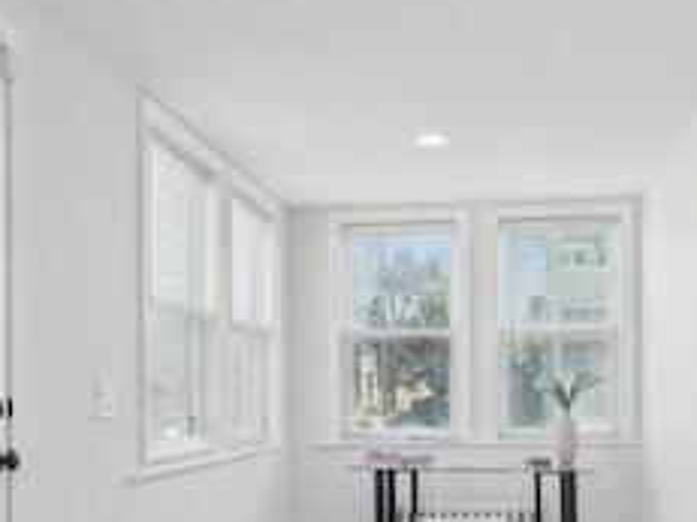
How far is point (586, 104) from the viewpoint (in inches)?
140

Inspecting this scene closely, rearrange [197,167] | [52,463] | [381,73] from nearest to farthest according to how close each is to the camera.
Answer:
[52,463], [381,73], [197,167]

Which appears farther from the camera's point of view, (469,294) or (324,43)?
(469,294)

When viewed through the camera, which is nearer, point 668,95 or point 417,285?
point 668,95

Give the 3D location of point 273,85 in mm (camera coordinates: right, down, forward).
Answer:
(-283, -662, 3423)

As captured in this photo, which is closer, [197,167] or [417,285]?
[197,167]

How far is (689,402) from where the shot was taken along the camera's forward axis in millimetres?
3553

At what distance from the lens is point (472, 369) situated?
17.0 feet

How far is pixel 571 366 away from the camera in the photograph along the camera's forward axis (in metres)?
5.14

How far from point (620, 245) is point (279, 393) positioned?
91.6 inches

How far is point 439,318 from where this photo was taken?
533cm

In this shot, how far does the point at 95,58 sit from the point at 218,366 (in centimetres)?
164

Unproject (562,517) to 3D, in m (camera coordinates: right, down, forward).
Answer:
(1.20, 1.43, 4.39)

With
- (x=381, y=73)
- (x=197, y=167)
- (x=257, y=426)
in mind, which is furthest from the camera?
(x=257, y=426)

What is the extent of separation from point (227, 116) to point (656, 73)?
5.88 ft

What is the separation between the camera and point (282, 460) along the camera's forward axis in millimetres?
5117

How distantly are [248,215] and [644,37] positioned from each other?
2618mm

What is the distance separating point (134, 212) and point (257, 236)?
5.91 ft

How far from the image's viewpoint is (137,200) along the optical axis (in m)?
3.32

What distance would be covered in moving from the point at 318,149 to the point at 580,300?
6.65 ft

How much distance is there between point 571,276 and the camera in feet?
17.2

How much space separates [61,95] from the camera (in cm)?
286

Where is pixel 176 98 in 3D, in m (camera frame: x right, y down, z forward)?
(-0.69, -0.64, 3.57)
